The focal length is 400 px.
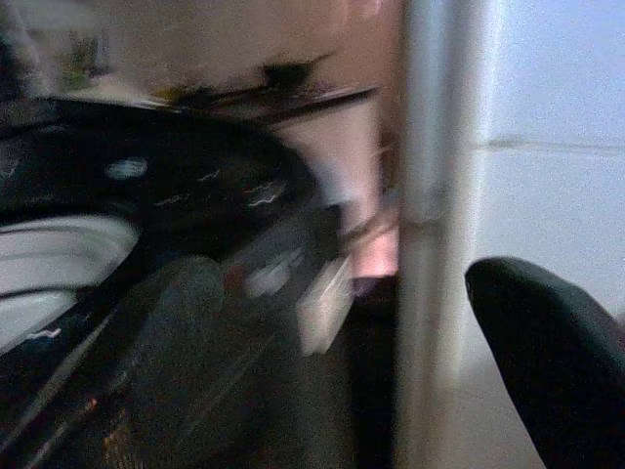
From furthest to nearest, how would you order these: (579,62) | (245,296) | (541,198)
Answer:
(541,198) → (579,62) → (245,296)

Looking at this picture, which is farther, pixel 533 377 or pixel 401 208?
pixel 401 208

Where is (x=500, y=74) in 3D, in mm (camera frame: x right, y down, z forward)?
(132, -115, 274)

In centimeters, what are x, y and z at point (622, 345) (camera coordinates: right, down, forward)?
(4.8, 1.7, 6.1)

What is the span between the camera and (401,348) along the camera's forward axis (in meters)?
0.436

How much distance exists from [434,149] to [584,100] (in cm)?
10.3

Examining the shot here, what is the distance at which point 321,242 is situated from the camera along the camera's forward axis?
268mm

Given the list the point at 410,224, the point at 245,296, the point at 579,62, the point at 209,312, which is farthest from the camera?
the point at 410,224

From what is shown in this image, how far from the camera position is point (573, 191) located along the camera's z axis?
28.4 centimetres

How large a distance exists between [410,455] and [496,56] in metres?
0.453

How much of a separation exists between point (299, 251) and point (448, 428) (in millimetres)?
324

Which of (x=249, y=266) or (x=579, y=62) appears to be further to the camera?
(x=579, y=62)

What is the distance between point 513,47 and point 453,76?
0.041 m

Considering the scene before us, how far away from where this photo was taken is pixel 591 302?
0.070 m

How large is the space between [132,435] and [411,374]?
1.338 ft

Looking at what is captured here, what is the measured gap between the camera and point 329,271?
11.13 inches

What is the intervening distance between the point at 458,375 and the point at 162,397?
39.2cm

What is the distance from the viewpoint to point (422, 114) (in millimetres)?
309

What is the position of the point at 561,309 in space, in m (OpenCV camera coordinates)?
(0.043, 0.013, 0.069)

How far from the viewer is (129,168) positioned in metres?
0.400

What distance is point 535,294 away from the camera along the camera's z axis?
75mm

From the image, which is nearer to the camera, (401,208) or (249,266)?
(249,266)

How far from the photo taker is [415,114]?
31.3 centimetres
